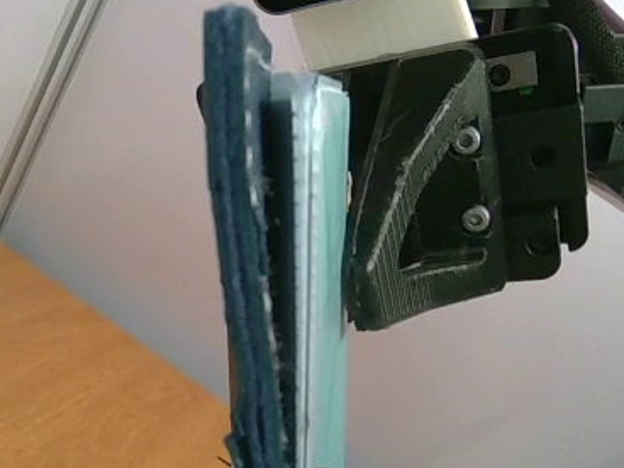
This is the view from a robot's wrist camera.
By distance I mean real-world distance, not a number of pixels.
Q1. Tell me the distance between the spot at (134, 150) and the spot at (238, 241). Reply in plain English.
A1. Looks like 820 millimetres.

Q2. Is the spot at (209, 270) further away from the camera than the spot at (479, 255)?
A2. Yes.

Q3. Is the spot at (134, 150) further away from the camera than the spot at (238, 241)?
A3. Yes.

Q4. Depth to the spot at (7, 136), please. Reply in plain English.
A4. About 847 millimetres from the camera.

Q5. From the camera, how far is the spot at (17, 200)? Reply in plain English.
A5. The depth is 890 millimetres.

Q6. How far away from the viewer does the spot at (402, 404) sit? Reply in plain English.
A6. Roughly 813 millimetres from the viewpoint.

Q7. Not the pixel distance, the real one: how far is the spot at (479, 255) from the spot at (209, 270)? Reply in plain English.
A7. It comes to 692 millimetres.

